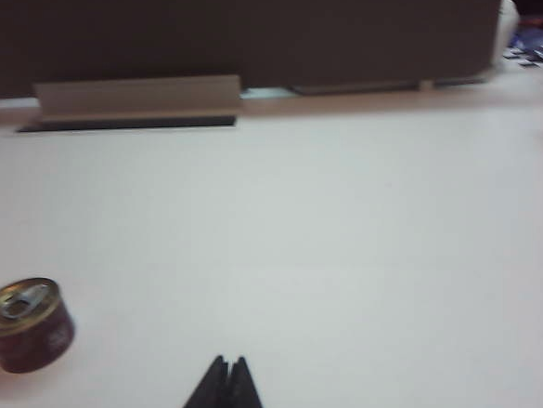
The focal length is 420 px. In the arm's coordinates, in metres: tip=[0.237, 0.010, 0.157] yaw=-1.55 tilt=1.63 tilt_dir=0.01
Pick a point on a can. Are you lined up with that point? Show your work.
Can: pixel (22, 320)
Spot straight below the gripper: below the image
Offset right in the image ≈ -0.160 m
Offset up in the image ≈ 0.139 m
Image right, in the arm's axes = (cos(yaw), sin(yaw)) = (cos(-1.55), sin(-1.55)) = (0.021, -1.000)
Image up, in the arm's axes = (-sin(yaw), cos(yaw)) = (1.000, 0.021)
Move = offset right * image right + offset up * image up = -0.160 * (0.021, -1.000) + 0.139 * (1.000, 0.021) = (0.136, 0.163) m
New position = tip + move = (0.237, 0.010) + (0.136, 0.163) = (0.373, 0.173) m
Distance to move = sqrt(0.136^2 + 0.163^2) = 0.212 m
Lined up (within 0.02 m)? 0.212 >= 0.02, so no
